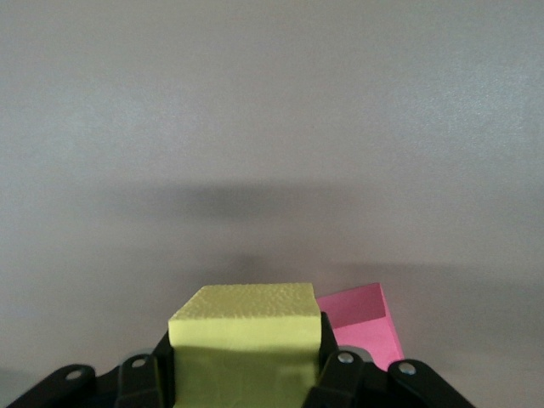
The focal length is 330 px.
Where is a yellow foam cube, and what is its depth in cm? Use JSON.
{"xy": [246, 340], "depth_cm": 12.0}
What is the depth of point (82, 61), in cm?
29.4
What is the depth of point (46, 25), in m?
0.298
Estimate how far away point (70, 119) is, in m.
0.307
